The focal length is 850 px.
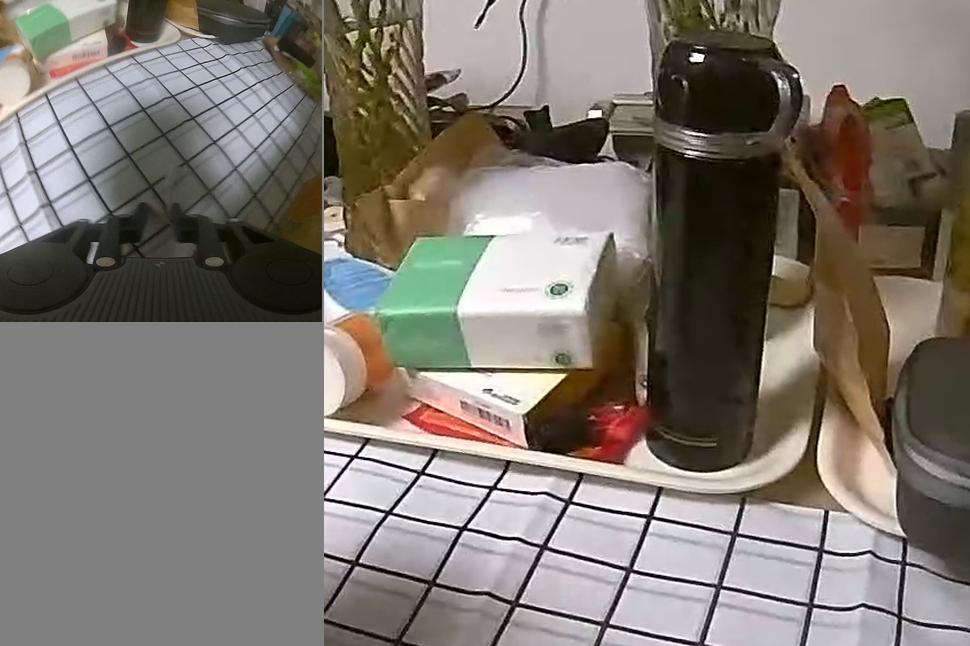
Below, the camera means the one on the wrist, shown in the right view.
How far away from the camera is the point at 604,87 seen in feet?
3.738

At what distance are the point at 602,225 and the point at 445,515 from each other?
0.731 ft

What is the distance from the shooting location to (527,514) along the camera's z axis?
0.459 metres

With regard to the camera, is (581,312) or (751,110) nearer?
(751,110)

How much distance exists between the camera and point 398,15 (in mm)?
598

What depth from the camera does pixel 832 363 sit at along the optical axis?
0.501 meters

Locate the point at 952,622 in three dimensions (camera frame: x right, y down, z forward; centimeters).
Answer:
(15.3, 14.1, 38.7)

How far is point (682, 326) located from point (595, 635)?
0.167 metres

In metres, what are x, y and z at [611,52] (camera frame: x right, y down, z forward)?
(-0.043, -0.365, 1.118)

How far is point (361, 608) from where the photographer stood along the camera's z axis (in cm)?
39.7

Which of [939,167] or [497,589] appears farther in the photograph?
[939,167]

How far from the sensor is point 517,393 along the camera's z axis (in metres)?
0.502

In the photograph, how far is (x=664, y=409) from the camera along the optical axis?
0.489 metres

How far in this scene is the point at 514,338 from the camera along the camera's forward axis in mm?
497

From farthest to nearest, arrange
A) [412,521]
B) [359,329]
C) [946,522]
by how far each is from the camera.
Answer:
[359,329] → [412,521] → [946,522]

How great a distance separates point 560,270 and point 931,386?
0.221m

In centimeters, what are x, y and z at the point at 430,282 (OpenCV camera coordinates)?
(-13.1, -2.7, 51.6)

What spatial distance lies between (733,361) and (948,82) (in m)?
0.673

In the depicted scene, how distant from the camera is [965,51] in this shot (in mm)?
950

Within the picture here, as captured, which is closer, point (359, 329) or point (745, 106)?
point (745, 106)

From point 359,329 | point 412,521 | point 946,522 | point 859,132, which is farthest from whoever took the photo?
point 859,132

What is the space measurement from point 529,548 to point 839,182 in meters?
0.568

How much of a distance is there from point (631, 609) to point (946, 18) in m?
0.835
